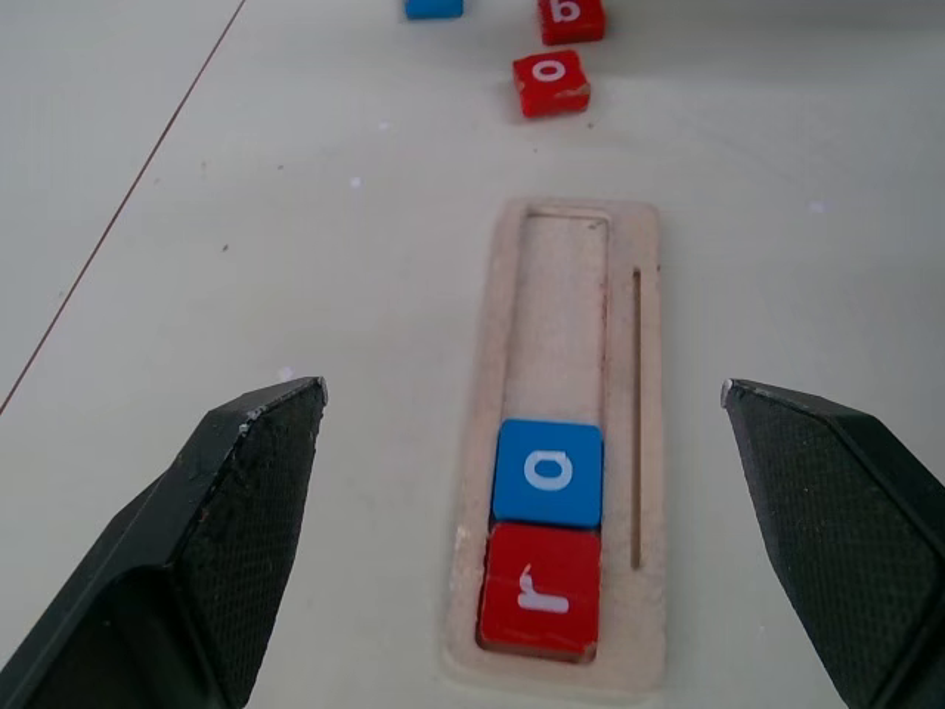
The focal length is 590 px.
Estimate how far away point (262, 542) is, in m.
0.075
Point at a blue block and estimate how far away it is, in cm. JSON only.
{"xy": [550, 464], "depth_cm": 17.4}
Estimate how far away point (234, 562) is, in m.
0.068
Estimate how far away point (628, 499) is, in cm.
17.2
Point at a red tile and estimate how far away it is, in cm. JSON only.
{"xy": [539, 609], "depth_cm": 15.5}
